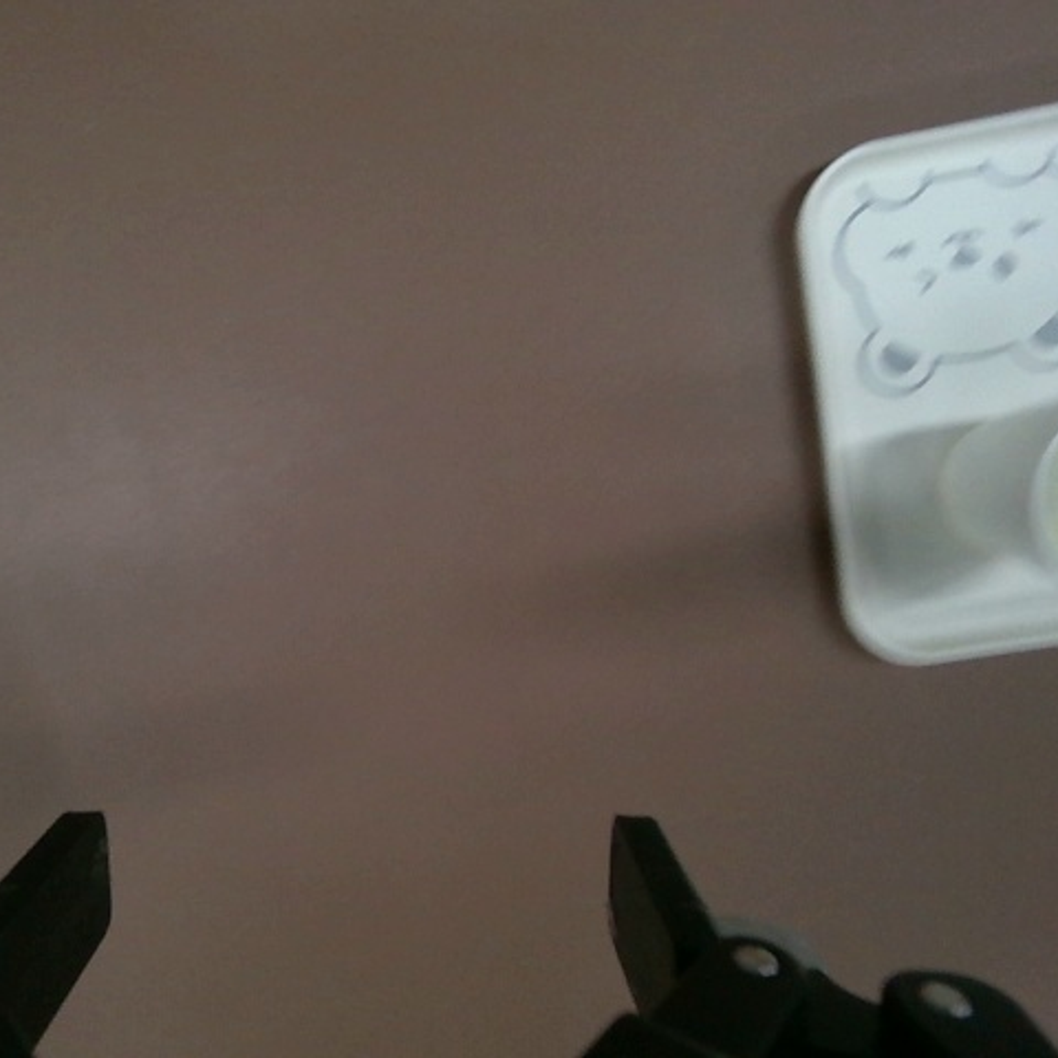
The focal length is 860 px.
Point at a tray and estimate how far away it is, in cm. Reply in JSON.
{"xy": [951, 243], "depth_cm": 35.8}
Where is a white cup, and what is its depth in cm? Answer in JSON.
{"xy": [1026, 501], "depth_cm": 32.0}
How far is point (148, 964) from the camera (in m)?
0.435
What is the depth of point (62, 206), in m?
0.391
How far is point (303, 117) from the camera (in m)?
0.377
